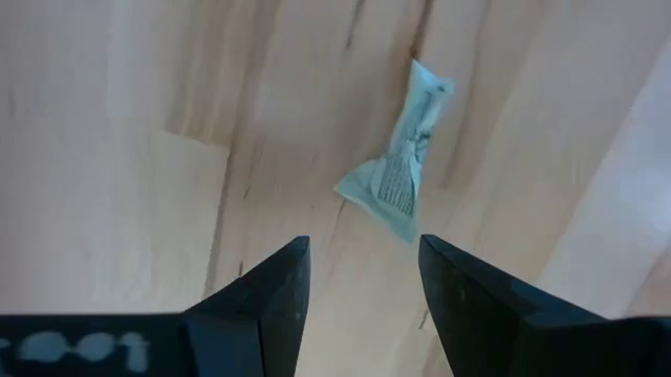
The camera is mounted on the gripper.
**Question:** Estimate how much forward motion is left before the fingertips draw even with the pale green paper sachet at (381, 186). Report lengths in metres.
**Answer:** 0.010

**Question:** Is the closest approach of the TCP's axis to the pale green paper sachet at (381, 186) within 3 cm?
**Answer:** Yes.

